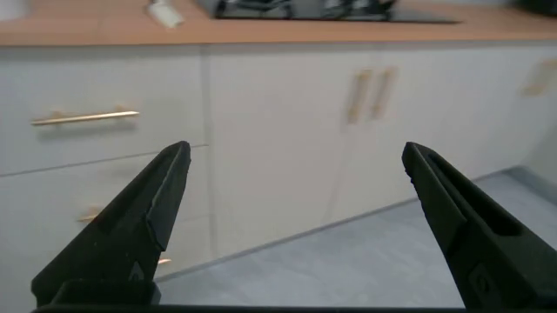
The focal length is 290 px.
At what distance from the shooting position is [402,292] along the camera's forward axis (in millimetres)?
1014

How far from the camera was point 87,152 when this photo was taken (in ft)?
1.699

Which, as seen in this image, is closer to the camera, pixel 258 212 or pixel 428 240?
pixel 258 212

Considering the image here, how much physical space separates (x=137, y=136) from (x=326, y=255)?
81.6 cm

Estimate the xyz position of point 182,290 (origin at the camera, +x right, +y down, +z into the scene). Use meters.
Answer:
(-0.306, 0.439, 0.914)

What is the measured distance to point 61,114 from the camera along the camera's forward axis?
46.0 centimetres

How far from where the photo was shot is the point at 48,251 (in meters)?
0.606

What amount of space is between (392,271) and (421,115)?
0.596 metres

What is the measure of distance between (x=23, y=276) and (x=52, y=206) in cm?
22.3

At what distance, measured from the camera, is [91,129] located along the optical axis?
49.5cm

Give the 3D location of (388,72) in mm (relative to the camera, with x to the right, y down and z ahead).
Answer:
(287, -214, 717)

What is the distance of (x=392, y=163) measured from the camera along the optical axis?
3.356ft

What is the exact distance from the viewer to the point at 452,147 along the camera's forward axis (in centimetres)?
114.5

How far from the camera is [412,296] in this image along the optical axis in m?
1.009

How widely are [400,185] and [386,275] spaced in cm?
36.2

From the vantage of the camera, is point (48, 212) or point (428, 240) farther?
point (428, 240)

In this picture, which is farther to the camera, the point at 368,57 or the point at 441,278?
the point at 441,278

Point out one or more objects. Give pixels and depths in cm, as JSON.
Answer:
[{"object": "brass drawer handle", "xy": [85, 116], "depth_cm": 46.9}]
